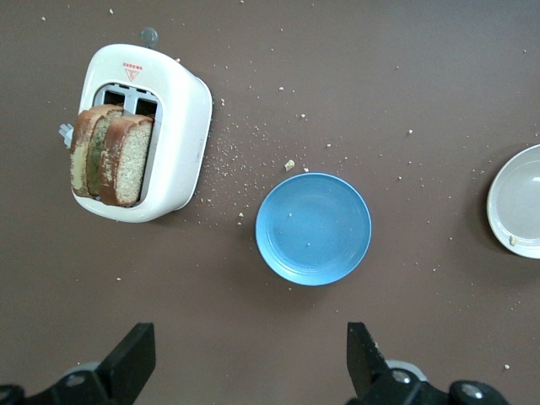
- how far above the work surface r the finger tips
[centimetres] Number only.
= 41.7
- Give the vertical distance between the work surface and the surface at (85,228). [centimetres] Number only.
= 0.0
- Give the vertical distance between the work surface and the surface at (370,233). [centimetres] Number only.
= 2.8
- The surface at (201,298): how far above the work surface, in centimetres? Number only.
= 0.0
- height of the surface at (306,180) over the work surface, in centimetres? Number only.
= 1.7
